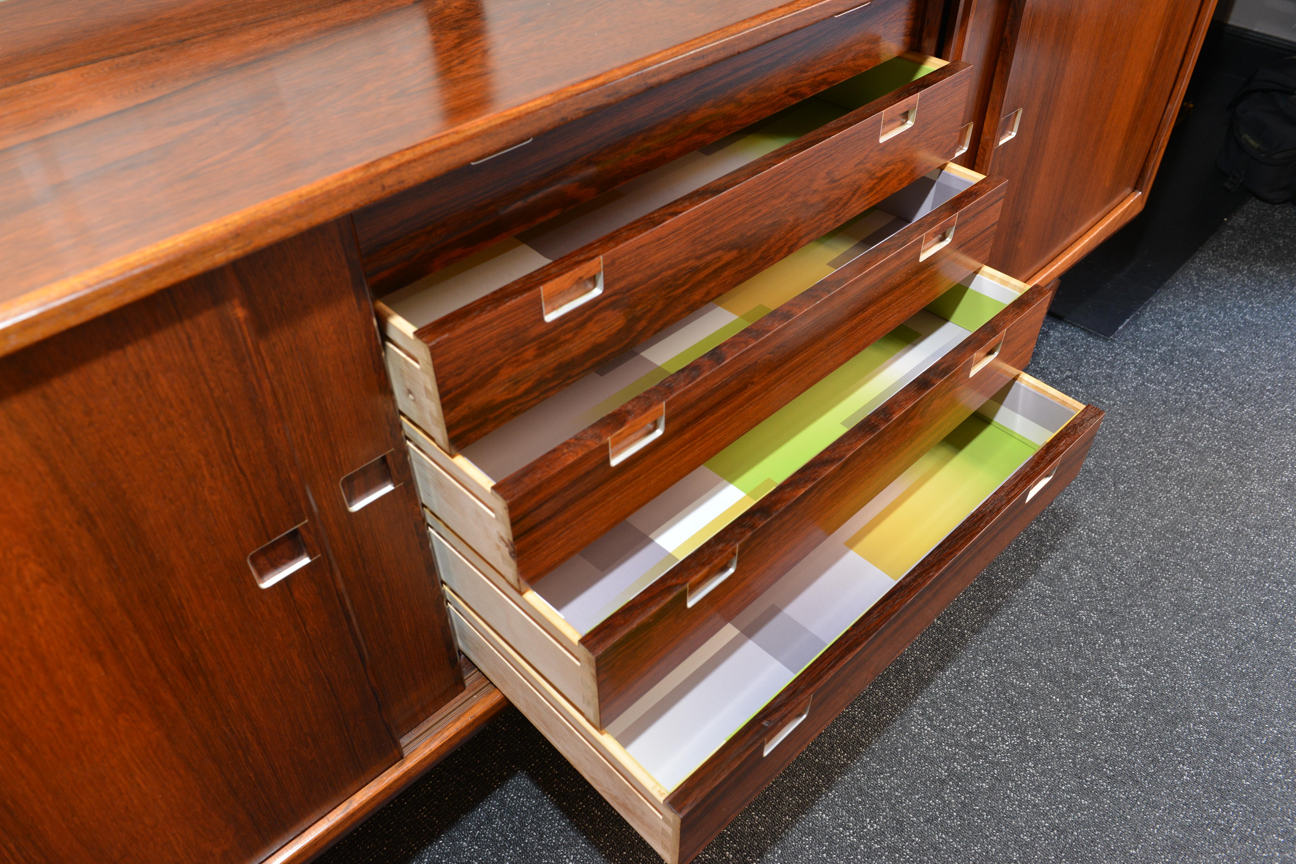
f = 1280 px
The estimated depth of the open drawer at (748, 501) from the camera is one hundred forty centimetres.
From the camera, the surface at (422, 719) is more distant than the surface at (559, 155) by twenty-three centimetres.
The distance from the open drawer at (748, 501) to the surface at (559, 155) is forty-four centimetres.
